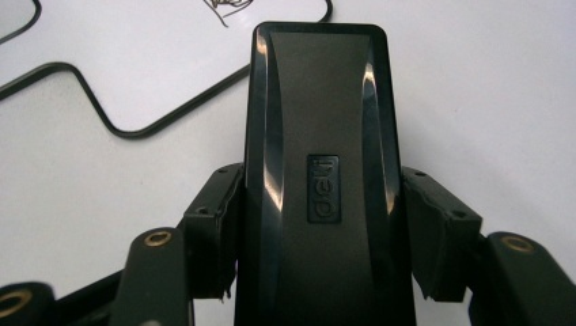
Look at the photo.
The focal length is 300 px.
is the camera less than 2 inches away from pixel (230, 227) No.
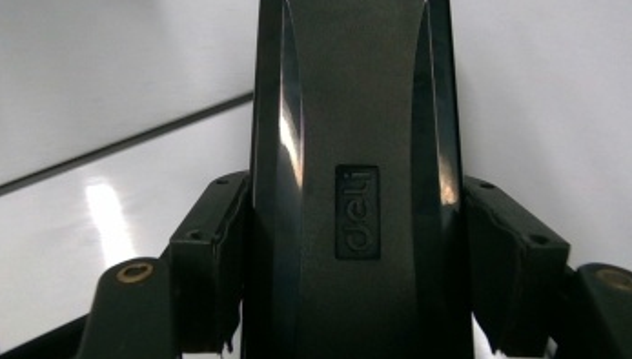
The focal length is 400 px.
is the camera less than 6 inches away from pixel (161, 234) Yes.
